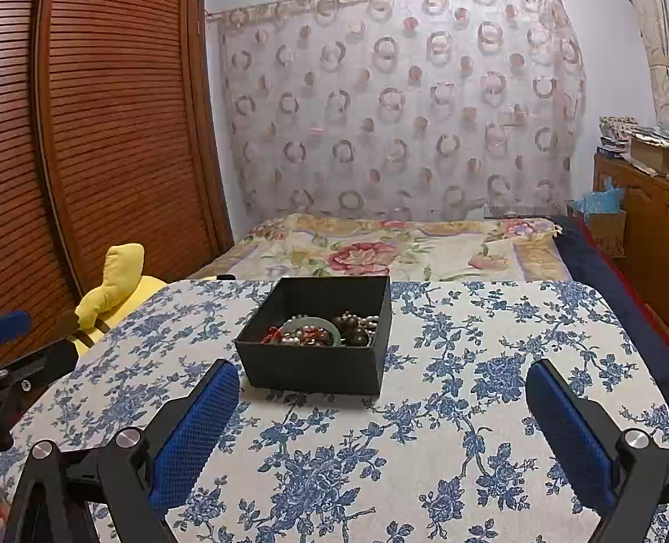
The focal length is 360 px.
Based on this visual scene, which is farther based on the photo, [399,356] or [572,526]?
[399,356]

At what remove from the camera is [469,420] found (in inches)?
10.03

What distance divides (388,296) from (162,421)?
1.028 ft

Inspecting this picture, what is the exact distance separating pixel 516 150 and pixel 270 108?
1576 millimetres

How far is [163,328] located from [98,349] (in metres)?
0.11

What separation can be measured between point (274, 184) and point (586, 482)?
2.43m

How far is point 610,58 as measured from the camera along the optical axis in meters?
1.38

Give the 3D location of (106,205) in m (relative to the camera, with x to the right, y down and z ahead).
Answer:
(-0.706, -0.192, 0.911)

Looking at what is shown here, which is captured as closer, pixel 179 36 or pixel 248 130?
pixel 179 36

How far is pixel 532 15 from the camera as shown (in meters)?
1.44

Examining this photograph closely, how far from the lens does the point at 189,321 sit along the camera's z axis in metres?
0.47

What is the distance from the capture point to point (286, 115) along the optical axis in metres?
2.12

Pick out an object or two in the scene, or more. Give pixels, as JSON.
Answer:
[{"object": "pale green bangle", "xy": [311, 321]}]

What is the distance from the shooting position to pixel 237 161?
234.2cm

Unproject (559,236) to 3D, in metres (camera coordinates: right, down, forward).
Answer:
(0.862, -0.135, 1.163)

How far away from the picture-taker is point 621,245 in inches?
55.77

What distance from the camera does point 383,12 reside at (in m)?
1.70
